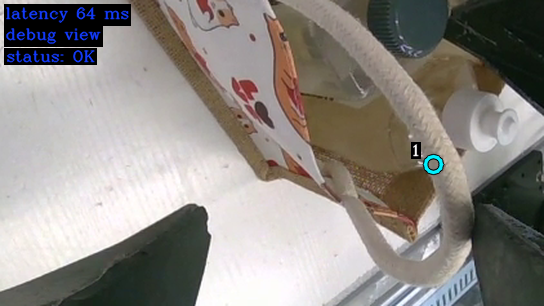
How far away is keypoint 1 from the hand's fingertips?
~3.1cm
